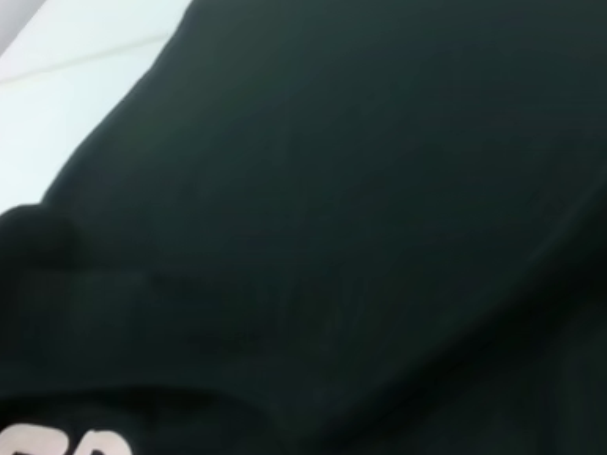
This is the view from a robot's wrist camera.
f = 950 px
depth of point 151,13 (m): 0.767
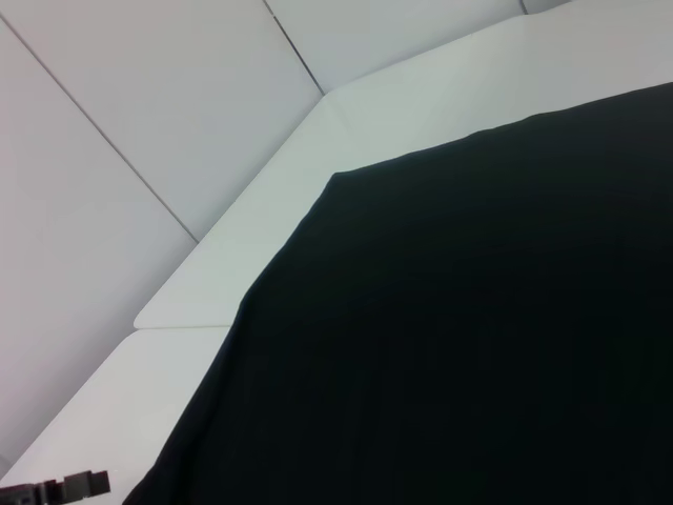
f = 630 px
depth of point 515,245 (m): 0.522
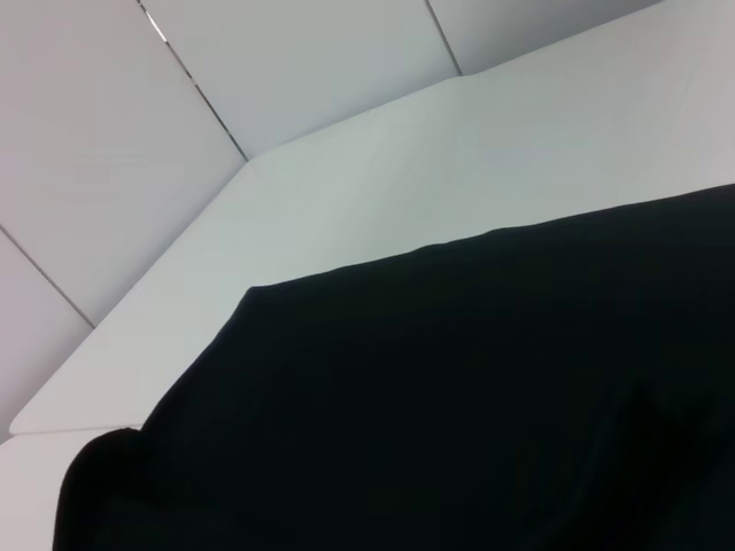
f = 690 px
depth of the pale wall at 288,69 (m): 1.012
